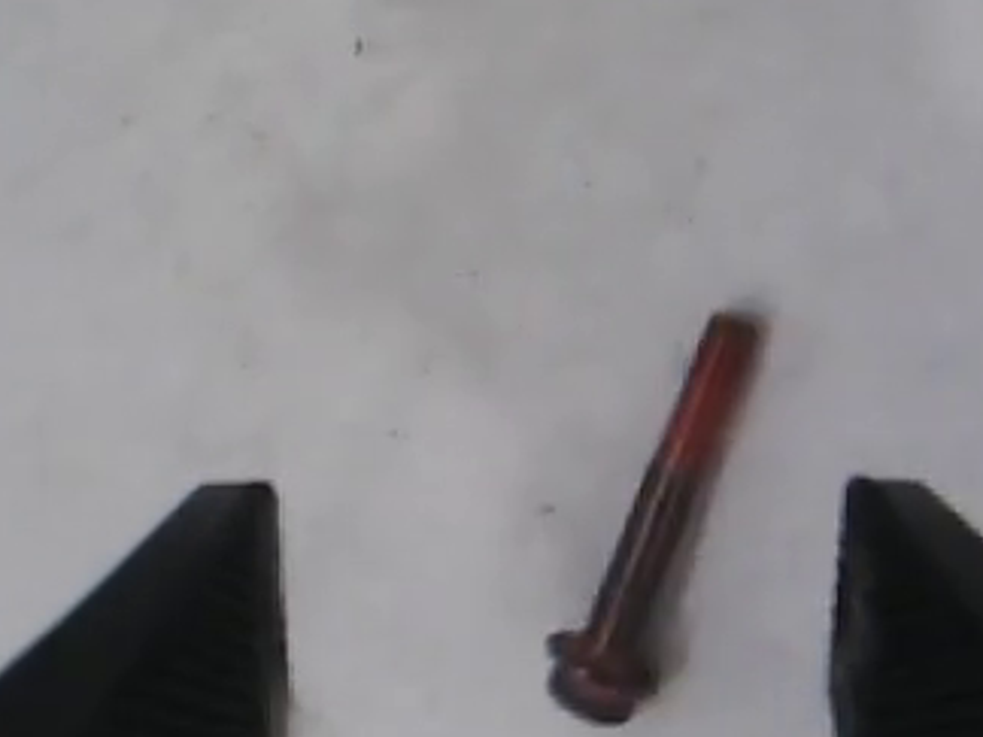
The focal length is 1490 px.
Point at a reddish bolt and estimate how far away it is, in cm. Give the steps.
Location: (656, 523)
Edges: (586, 720), (711, 317)
Size in the image = √((711 − 586)² + (720 − 317)²) = 422 px
Physical size ≈ 6.7 cm
Depth = focal length × physical size / size in the image = 1490 × 6.7 / 422 = 23.7 cm
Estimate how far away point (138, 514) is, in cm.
30.7
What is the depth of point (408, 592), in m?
0.278
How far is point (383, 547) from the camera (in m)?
0.281
